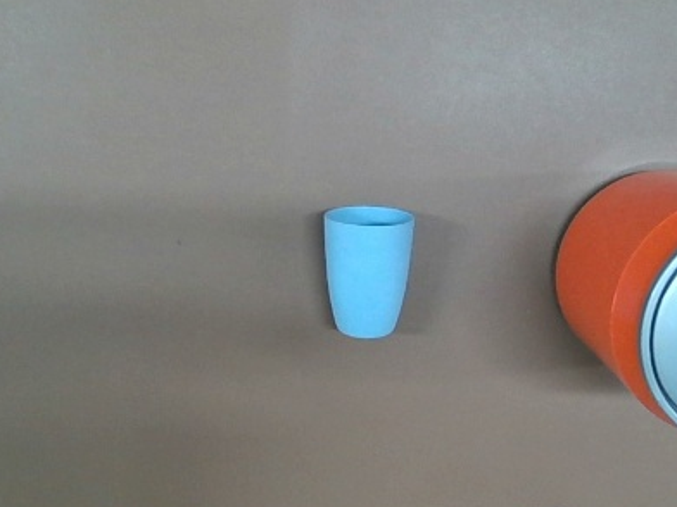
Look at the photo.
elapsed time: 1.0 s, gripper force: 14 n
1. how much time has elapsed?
1.0 s
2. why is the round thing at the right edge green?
it's not green, it's orange with a silvery end.
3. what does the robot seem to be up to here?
probably reaching for or placing an object
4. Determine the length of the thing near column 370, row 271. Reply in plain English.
0.121 m end to end.
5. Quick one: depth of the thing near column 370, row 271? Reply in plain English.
0.562 m from the camera.
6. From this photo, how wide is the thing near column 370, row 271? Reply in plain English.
Probably around 0.073 m.
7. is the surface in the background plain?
yes, it's plain
